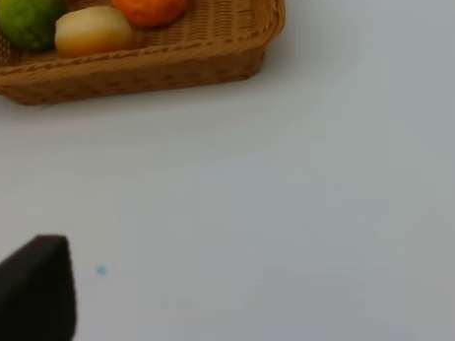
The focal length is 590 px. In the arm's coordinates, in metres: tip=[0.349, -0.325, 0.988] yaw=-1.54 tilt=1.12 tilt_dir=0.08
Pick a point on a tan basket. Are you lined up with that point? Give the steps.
Tan basket: at (145, 70)
Going straight down, the gripper lands: below the picture
Gap right in the picture ≈ -0.127 m
Gap up in the picture ≈ 0.305 m
Picture right, in the arm's axes = (cos(yaw), sin(yaw)) = (cos(-1.54), sin(-1.54)) = (0.031, -1.000)
Picture up, in the arm's axes = (-sin(yaw), cos(yaw)) = (1.000, 0.031)
Move = gap right · picture right + gap up · picture up = -0.127 · (0.031, -1.000) + 0.305 · (1.000, 0.031) = (0.301, 0.136) m
Goal = tip + move = (0.349, -0.325) + (0.301, 0.136) = (0.650, -0.189) m
Length of the move = √(0.301² + 0.136²) = 0.330 m
Lined up (within 0.02 m)? 0.330 ≥ 0.02, so no
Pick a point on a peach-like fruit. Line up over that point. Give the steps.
Peach-like fruit: at (93, 31)
Going straight down, the gripper lands: below the picture
Gap right in the picture ≈ -0.167 m
Gap up in the picture ≈ 0.327 m
Picture right, in the arm's axes = (cos(yaw), sin(yaw)) = (cos(-1.54), sin(-1.54)) = (0.031, -1.000)
Picture up, in the arm's axes = (-sin(yaw), cos(yaw)) = (1.000, 0.031)
Move = gap right · picture right + gap up · picture up = -0.167 · (0.031, -1.000) + 0.327 · (1.000, 0.031) = (0.322, 0.177) m
Goal = tip + move = (0.349, -0.325) + (0.322, 0.177) = (0.671, -0.148) m
Length of the move = √(0.322² + 0.177²) = 0.367 m
Already lined up (within 0.02 m)? 0.367 ≥ 0.02, so no
